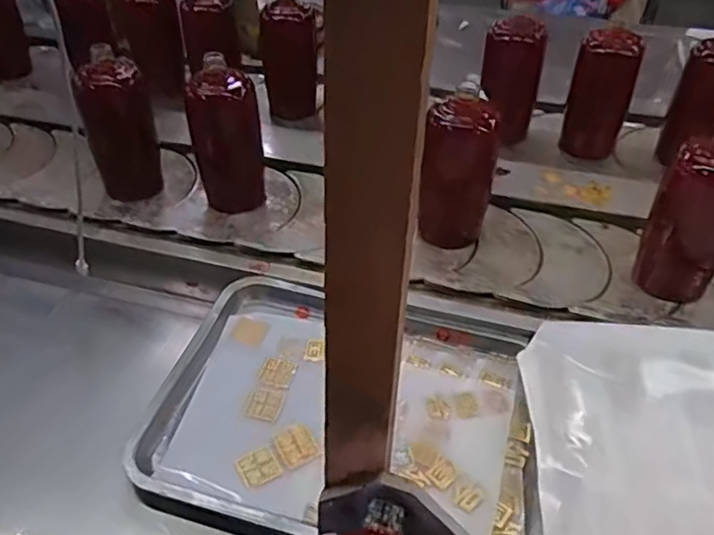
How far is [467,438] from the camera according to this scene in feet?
1.82

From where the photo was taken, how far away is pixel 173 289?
0.75 meters

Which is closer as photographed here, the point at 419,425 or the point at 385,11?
the point at 385,11

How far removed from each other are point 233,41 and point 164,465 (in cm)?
73.5

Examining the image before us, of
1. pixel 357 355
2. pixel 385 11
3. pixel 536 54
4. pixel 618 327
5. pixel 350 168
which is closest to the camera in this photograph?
pixel 385 11

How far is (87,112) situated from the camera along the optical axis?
2.430 ft

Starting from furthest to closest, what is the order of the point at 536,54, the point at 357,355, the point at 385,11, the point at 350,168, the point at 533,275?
the point at 536,54 → the point at 533,275 → the point at 357,355 → the point at 350,168 → the point at 385,11

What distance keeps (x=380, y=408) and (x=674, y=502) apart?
30.6 cm

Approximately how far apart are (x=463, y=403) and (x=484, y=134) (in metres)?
0.29

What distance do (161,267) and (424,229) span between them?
1.028 ft

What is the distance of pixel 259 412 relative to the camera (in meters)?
0.57

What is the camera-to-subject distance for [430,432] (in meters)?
0.56

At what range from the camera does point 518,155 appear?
2.980ft

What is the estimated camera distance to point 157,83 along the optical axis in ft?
3.11

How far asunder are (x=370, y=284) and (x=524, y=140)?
27.63 inches

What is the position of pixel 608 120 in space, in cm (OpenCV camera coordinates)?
(36.0, -21.1, 88.9)

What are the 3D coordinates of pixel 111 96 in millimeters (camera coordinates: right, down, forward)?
(-299, -209, 744)

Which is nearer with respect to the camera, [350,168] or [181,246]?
[350,168]

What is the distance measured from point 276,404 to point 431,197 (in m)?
0.30

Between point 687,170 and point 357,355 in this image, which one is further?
point 687,170

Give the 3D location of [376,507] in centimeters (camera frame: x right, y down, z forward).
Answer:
(1.2, 14.8, 38.3)

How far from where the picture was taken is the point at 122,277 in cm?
69.9

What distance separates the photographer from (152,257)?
0.69 meters
